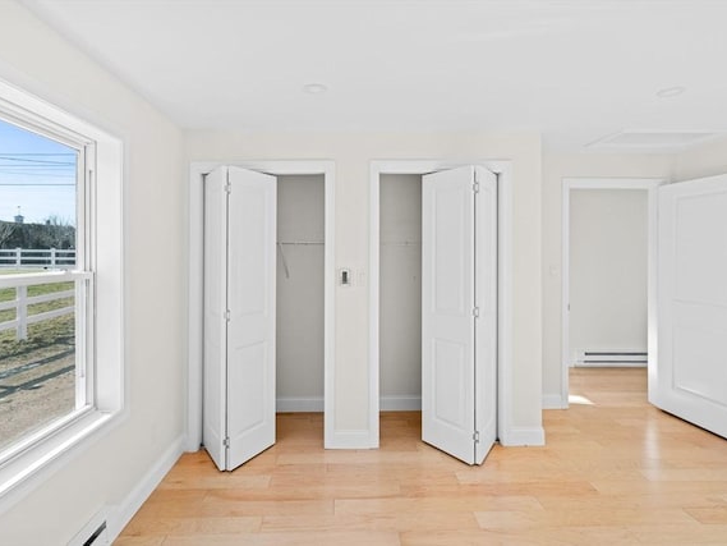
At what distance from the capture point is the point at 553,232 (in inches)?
187

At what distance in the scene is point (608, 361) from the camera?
6.46 metres

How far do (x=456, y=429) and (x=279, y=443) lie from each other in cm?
138

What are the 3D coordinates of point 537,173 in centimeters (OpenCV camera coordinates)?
(133, -76, 386)

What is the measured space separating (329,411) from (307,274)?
143cm

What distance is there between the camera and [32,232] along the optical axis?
2.17 m

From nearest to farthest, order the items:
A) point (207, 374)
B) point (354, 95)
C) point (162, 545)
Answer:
point (162, 545) → point (354, 95) → point (207, 374)

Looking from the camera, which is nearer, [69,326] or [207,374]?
[69,326]

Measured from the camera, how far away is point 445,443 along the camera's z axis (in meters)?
3.71

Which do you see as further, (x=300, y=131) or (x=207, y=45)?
(x=300, y=131)

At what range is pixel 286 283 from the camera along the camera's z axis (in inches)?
187

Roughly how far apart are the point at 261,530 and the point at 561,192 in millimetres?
3877

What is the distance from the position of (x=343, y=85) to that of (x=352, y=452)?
257cm

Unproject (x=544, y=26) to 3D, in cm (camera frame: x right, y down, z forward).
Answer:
(76, -103, 210)

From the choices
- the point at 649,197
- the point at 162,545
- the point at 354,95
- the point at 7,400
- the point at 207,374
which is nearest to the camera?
the point at 7,400

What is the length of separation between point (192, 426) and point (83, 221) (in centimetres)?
178

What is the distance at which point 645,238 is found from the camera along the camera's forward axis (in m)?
6.50

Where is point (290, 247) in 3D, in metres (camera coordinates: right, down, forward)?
(-0.69, -0.24, 4.74)

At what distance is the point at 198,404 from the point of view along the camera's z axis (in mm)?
3728

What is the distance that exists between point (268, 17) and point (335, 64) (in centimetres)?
55

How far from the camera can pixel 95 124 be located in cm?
241

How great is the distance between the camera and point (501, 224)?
382 centimetres

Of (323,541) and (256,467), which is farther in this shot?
(256,467)
